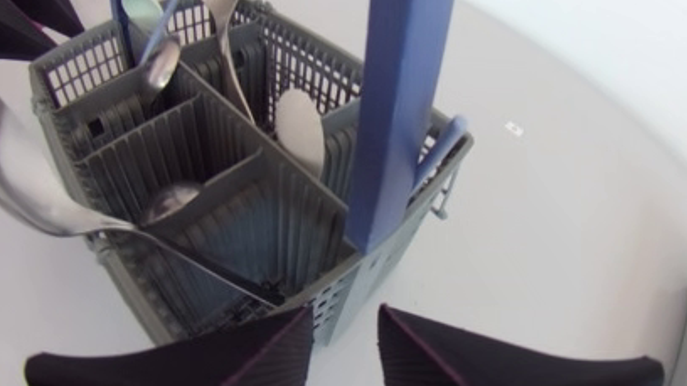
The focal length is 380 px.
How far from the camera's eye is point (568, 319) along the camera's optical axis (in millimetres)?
244

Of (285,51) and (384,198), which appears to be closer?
(384,198)

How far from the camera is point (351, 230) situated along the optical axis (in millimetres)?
118

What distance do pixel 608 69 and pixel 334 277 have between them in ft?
1.96

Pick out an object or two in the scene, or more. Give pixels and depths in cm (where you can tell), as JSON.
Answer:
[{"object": "big spoon", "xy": [12, 166]}, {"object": "handle post", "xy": [391, 98], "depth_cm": 8.0}]

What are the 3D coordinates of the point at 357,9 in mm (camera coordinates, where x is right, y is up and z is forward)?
(19, 262, 502)

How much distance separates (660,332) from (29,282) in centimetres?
52.2

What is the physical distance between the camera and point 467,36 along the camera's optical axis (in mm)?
505

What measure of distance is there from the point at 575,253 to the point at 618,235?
0.08 metres

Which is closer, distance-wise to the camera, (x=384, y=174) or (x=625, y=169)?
(x=384, y=174)

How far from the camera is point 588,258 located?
284 millimetres

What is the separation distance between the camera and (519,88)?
0.44 meters

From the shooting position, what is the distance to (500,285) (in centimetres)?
25.7

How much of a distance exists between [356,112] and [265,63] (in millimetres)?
97

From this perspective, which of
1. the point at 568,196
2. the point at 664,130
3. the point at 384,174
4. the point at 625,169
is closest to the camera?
the point at 384,174

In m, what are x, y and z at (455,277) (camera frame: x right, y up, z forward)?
(0.079, -0.059, 0.257)

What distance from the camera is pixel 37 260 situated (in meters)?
0.21

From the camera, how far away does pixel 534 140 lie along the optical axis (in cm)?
37.2
